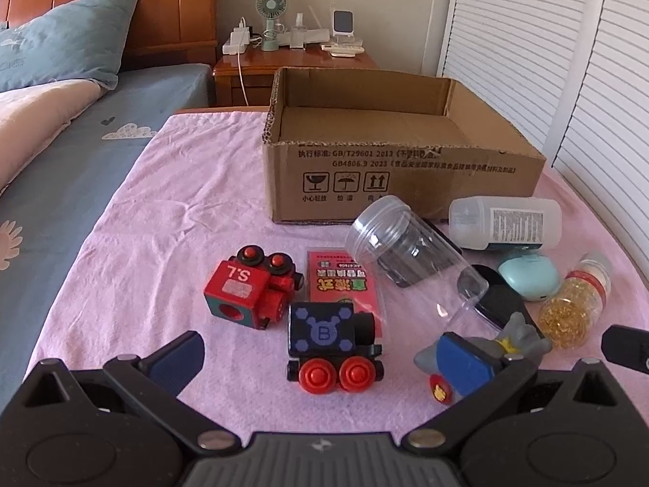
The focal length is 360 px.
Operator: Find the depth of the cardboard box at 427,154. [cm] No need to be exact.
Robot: 27 cm
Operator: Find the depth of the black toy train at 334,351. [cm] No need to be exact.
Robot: 18 cm
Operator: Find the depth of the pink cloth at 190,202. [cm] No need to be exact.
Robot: 32 cm
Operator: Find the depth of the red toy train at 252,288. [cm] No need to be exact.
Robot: 22 cm
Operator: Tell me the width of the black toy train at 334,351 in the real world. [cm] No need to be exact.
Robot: 5 cm
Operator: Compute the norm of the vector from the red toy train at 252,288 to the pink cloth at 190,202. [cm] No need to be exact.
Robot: 15 cm
